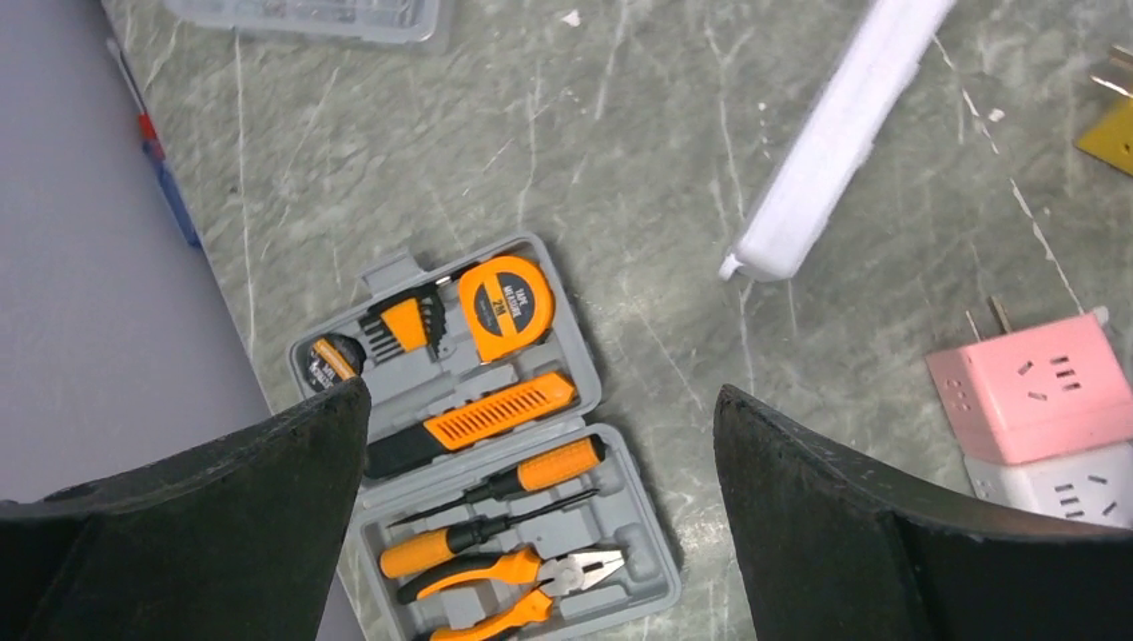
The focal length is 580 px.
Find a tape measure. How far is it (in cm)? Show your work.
Position in the image: (505, 290)
Endpoints: (490, 259), (524, 346)
Span in pixels = sqrt((524 - 490)^2 + (346 - 259)^2) = 93 px
Actual span: about 5.9 cm
Depth = focal length * actual span / span in pixels = 580 * 5.9 / 93 = 36.8 cm
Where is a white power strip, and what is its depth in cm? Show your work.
Position in the image: (788, 217)
Endpoints: (808, 121), (866, 156)
Span in pixels = sqrt((866 - 808)^2 + (156 - 121)^2) = 68 px
Actual span: about 3.2 cm
Depth = focal length * actual span / span in pixels = 580 * 3.2 / 68 = 27.3 cm
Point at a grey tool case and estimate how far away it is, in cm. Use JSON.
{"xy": [430, 379], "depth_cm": 39.2}
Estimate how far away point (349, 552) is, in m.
0.420
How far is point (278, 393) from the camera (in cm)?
43.4
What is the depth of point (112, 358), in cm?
37.3
